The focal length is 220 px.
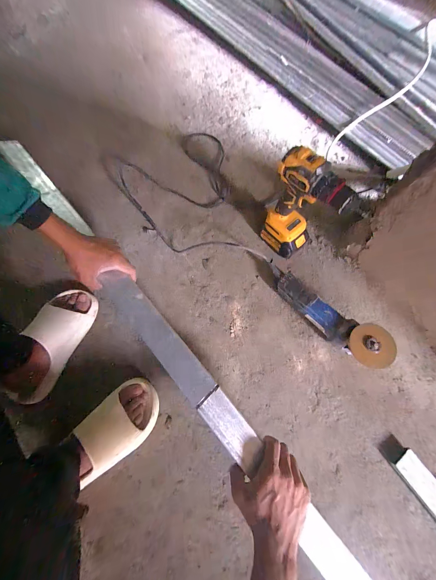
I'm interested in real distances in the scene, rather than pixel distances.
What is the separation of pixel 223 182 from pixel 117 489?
80.2 centimetres

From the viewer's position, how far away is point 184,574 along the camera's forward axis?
1.349 ft

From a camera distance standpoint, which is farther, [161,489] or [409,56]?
[409,56]

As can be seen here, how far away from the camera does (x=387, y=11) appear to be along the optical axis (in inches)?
25.00

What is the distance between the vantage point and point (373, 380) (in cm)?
50.1

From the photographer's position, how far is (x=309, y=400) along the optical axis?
0.493 m

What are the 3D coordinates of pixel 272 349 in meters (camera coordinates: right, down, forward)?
(0.129, 0.142, 0.529)

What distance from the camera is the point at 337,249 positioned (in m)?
0.568

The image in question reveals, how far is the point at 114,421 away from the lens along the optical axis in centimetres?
44.0

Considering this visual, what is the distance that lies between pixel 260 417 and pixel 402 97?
0.888m

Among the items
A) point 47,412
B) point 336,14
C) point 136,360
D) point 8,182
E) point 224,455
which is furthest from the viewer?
point 336,14

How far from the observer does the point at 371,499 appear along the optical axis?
0.434 meters

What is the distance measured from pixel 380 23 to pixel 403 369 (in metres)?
0.961

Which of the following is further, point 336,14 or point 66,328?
point 336,14

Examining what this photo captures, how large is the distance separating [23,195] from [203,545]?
67.9cm

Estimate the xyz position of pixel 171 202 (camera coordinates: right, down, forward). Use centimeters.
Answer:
(-14.0, -26.3, 66.8)

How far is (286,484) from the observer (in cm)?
30.4

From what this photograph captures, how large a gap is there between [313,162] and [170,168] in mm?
493

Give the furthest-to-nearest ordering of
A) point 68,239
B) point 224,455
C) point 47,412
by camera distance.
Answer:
point 224,455 > point 47,412 > point 68,239

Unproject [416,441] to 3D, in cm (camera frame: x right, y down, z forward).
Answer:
(41.6, 31.8, 46.6)

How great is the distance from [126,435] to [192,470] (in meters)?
0.155

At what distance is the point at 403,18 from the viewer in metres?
0.616

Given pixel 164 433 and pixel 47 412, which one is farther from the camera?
pixel 164 433
